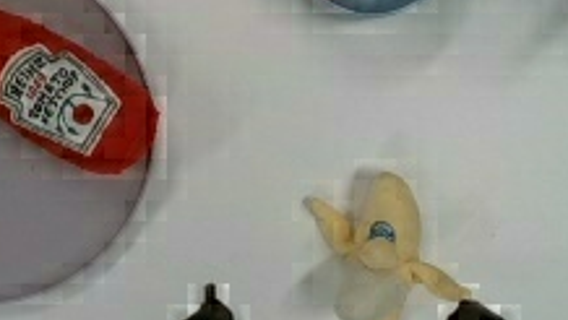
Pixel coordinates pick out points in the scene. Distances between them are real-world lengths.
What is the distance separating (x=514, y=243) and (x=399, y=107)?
0.123m

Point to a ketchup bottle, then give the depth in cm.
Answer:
[16,84], 49.7 cm

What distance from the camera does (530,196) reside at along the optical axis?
0.581 meters

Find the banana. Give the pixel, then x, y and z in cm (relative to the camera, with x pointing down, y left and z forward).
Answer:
(379,261), at (7.0, -6.4, 55.8)

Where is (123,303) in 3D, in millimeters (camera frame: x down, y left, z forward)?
(98, 109, 540)

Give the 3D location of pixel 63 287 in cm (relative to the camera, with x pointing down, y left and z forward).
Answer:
(8.8, 15.1, 53.7)

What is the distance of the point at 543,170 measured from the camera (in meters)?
0.583

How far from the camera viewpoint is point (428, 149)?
568 millimetres

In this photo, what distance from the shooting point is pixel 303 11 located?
55.8 centimetres

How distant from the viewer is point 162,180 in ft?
1.780

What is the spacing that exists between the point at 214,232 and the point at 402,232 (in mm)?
128

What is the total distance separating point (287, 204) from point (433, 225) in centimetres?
10.2

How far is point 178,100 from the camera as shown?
543mm

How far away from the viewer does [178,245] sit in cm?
54.5

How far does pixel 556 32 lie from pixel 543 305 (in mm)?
190

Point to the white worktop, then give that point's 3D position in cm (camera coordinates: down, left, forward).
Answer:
[251,84], at (-5.1, 2.2, 54.9)

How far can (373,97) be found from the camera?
563 millimetres
